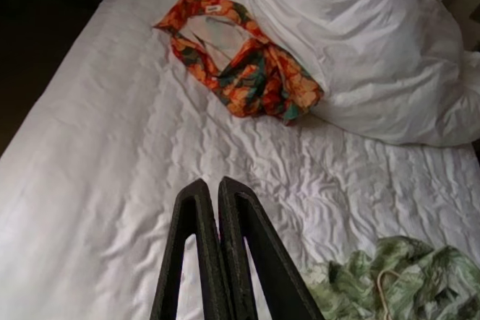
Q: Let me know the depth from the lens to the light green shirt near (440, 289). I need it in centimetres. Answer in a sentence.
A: The camera is separated from the light green shirt near (440, 289) by 92.2 centimetres.
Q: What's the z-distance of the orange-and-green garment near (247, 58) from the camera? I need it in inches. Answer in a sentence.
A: The depth of the orange-and-green garment near (247, 58) is 43.4 inches.
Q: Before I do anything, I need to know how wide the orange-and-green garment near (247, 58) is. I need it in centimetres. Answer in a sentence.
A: The physical width of the orange-and-green garment near (247, 58) comes out to 19.1 centimetres.
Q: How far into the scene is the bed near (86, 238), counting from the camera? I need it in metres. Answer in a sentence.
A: Measured from the camera, the bed near (86, 238) is 0.783 metres away.
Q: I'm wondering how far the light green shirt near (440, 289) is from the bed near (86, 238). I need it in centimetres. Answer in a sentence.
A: The Euclidean distance from the bed near (86, 238) to the light green shirt near (440, 289) measures 70.3 centimetres.
